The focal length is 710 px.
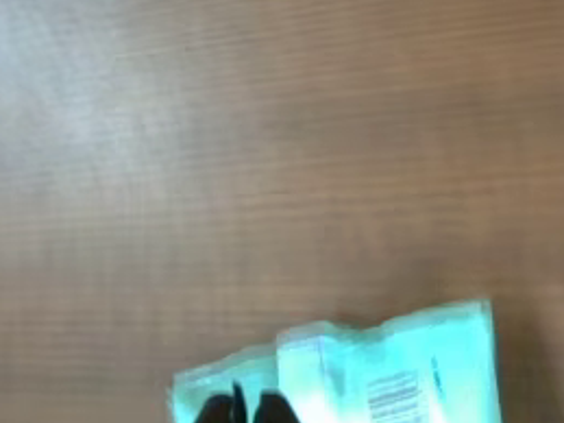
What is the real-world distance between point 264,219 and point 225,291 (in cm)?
2.3

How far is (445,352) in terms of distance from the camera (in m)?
0.160

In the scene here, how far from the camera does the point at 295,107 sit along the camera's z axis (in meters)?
0.175

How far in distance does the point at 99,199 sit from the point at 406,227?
8.5cm

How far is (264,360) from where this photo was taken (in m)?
0.189

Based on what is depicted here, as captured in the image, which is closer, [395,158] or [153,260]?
[395,158]

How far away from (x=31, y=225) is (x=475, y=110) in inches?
5.05

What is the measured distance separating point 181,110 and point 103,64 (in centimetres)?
2.6

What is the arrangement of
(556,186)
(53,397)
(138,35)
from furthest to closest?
(53,397) > (138,35) > (556,186)

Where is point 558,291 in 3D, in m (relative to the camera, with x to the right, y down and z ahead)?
(0.063, 0.018, 0.165)

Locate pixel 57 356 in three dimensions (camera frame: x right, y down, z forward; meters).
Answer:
(-0.067, 0.043, 0.210)

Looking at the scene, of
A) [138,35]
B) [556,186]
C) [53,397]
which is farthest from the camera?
[53,397]

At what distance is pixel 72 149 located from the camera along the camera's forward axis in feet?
0.644

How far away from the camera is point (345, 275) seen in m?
0.179

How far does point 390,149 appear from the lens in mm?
170

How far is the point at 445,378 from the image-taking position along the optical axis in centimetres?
15.8

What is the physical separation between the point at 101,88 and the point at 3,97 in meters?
0.033

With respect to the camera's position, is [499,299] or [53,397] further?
[53,397]

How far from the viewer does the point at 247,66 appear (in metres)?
0.177

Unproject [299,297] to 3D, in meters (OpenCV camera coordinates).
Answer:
(0.004, 0.022, 0.184)

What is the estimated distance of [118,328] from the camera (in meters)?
0.202

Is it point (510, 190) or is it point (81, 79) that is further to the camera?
point (81, 79)

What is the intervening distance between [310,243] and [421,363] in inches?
1.59
